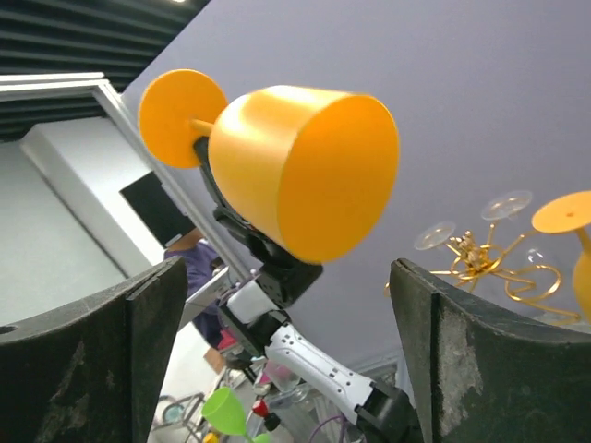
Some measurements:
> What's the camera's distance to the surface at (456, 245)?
Maybe 46.7 centimeters.
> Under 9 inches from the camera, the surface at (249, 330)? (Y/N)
N.
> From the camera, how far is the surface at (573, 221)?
Roughly 37.3 centimeters.
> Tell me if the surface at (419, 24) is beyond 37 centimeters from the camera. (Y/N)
Y.
